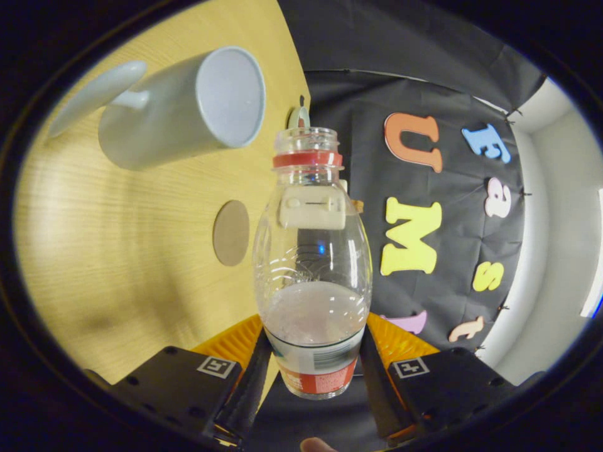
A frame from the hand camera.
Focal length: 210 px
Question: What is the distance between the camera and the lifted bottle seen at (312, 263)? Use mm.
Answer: around 87 mm

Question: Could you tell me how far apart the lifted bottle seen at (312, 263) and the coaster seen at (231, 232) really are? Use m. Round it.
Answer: around 0.22 m

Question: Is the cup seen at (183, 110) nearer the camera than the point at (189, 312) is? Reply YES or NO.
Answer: YES

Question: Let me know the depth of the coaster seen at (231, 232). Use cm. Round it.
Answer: around 29 cm

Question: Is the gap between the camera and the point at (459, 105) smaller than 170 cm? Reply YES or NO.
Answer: YES

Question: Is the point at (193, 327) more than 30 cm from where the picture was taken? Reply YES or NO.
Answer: NO

